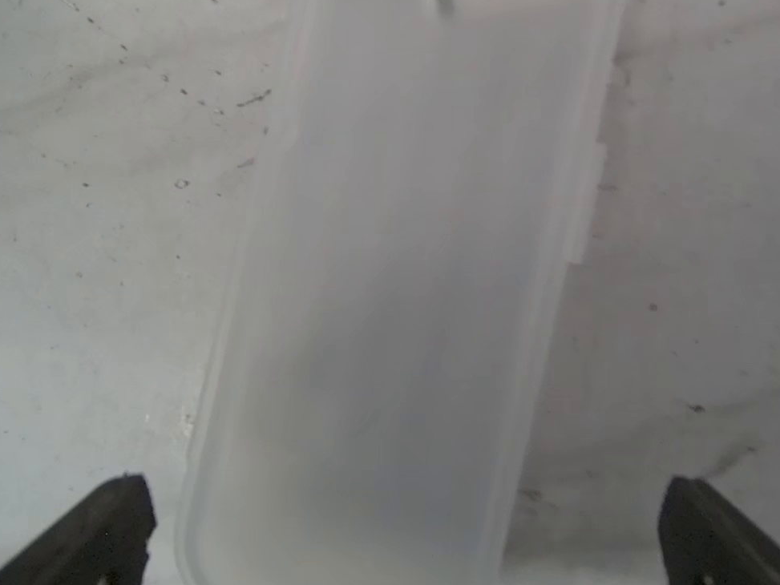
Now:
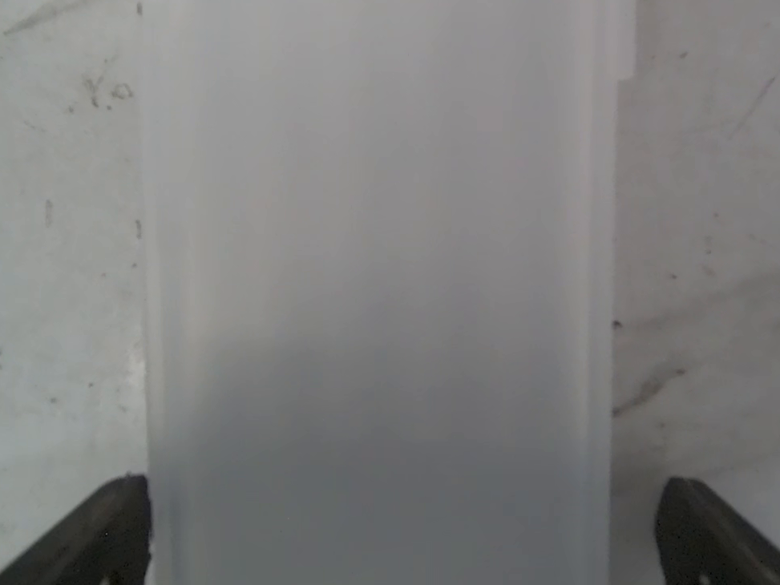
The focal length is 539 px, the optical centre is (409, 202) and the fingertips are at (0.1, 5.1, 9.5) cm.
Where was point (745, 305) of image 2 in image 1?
out of view
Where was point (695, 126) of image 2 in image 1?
[759, 256]
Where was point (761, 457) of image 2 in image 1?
out of view
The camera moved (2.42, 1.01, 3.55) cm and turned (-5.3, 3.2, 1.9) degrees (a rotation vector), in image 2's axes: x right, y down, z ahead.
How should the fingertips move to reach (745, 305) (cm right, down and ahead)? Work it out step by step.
Match in image 1: out of view, so can't triangulate
Depth ≈ 9.6 cm
Right of the camera = (x - centre x) × depth / focal length = (745 - 409) × 9.6 / 539 = 6.0 cm
Down from the camera = (y - centre y) × depth / focal length = (305 - 202) × 9.6 / 539 = 1.8 cm
From the fingertips = (right, down, depth) - fingertips = (6.0, 1.8, 9.6) - (0.1, 5.1, 9.5) = (5.9, -3.3, 0.1) cm
Would the fingertips close on that exact spot? no
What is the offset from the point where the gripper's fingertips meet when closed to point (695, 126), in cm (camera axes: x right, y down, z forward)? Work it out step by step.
Match in image 1: (759, 256)
Lens distortion: small, but non-square pixels can throw off triangulation
Depth ≈ 9.5 cm
Right of the camera = (x - centre x) × depth / focal length = (695 - 409) × 9.5 / 539 = 5.0 cm
Down from the camera = (y - centre y) × depth / focal length = (126 - 202) × 9.5 / 539 = -1.3 cm
From the fingertips = (right, down, depth) - fingertips = (5.0, -1.3, 9.5) - (0.1, 5.1, 9.5) = (4.9, -6.4, 0.0) cm
Would the fingertips close on that exact spot? no
